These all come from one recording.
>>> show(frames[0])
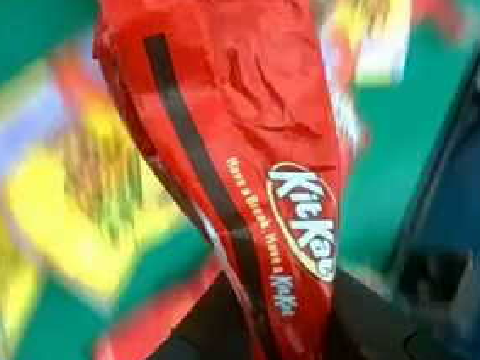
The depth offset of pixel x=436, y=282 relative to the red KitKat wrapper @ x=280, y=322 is twenty-four centimetres.
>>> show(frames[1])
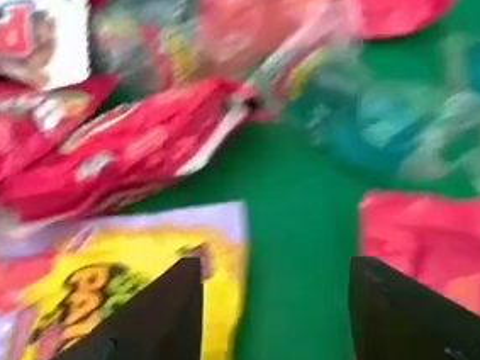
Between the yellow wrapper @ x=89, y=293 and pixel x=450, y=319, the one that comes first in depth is pixel x=450, y=319.
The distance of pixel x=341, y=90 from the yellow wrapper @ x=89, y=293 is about nine centimetres.
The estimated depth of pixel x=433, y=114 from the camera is fifteen centimetres.
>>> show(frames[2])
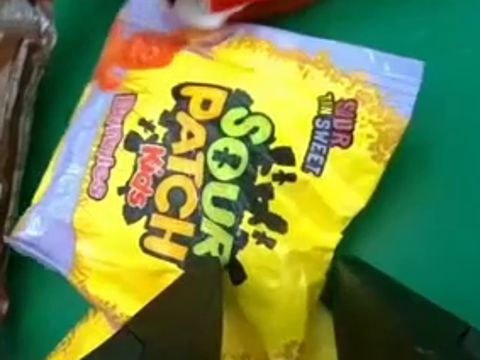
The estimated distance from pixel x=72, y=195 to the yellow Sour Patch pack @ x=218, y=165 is three centimetres.
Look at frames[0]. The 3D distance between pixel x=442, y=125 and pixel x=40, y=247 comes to thirty-two centimetres.
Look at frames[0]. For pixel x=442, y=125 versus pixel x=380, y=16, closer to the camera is pixel x=380, y=16.
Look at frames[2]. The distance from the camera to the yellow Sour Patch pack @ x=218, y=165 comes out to eleven centimetres.
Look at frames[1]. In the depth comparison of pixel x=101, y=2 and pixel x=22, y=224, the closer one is pixel x=22, y=224.
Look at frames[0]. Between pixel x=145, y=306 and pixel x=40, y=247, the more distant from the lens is pixel x=145, y=306.
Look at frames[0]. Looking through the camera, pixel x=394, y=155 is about thirty-seven centimetres away.
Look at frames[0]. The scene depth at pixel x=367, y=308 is eight centimetres.
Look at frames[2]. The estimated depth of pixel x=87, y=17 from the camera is sixteen centimetres.
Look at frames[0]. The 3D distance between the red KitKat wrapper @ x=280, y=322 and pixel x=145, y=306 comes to sixteen centimetres.
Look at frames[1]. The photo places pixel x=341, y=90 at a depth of fifteen centimetres.
